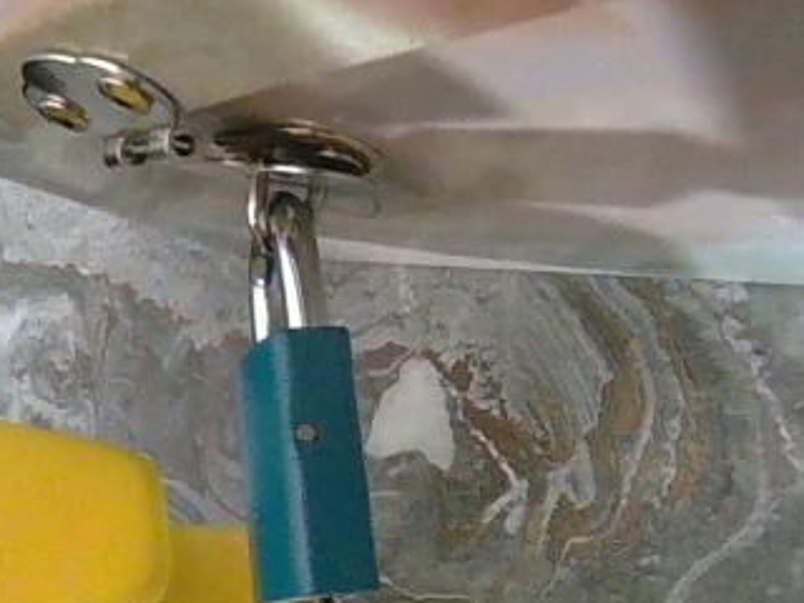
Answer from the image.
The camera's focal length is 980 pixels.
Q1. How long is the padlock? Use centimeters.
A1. 3.9

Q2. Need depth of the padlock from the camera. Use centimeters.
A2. 8.7

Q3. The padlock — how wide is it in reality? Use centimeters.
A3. 1.1

